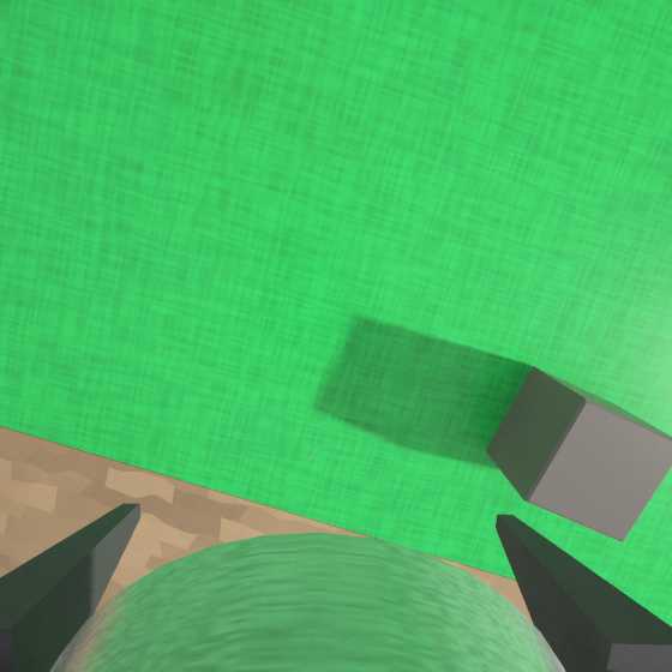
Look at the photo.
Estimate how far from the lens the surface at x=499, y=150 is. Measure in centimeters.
The z-distance from the camera to the surface at x=499, y=150 is 19.3 cm.
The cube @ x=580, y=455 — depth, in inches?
The cube @ x=580, y=455 sits 6.9 in from the camera.
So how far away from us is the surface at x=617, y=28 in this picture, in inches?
The distance from the camera to the surface at x=617, y=28 is 7.3 in.
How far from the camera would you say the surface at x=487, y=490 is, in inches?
In camera coordinates, the surface at x=487, y=490 has a depth of 8.8 in.
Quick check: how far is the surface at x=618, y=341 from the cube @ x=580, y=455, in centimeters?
The straight-line distance between the surface at x=618, y=341 and the cube @ x=580, y=455 is 6.6 cm.
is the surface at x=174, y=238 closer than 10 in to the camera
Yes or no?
Yes.
